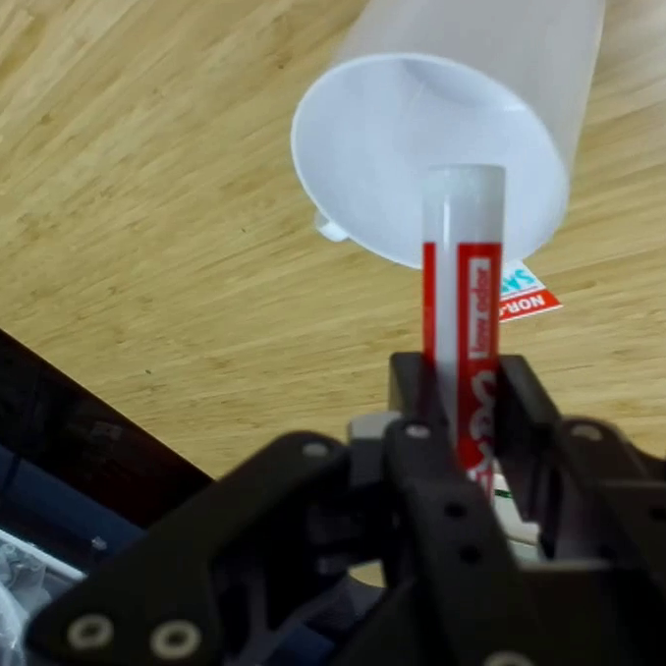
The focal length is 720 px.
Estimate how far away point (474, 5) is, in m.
0.173
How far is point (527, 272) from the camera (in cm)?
32.9
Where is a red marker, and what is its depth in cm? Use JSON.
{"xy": [463, 188], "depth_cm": 15.3}
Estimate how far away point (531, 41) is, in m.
0.173
